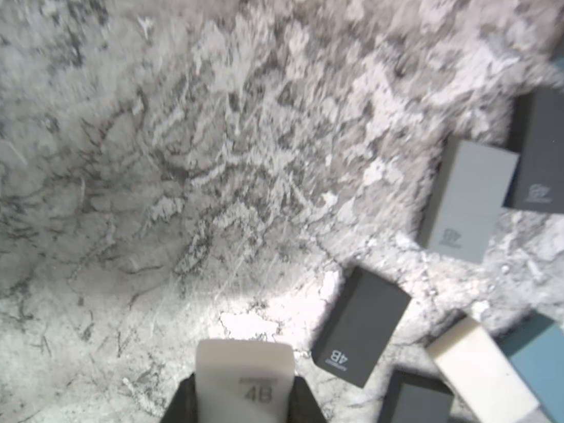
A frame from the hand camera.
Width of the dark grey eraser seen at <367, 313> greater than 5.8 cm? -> No.
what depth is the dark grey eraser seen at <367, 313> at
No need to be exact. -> Approximately 14 cm.
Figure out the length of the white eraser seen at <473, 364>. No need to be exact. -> Approximately 5 cm.
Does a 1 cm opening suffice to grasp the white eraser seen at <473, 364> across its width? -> No.
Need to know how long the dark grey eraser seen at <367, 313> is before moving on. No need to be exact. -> Approximately 4 cm.
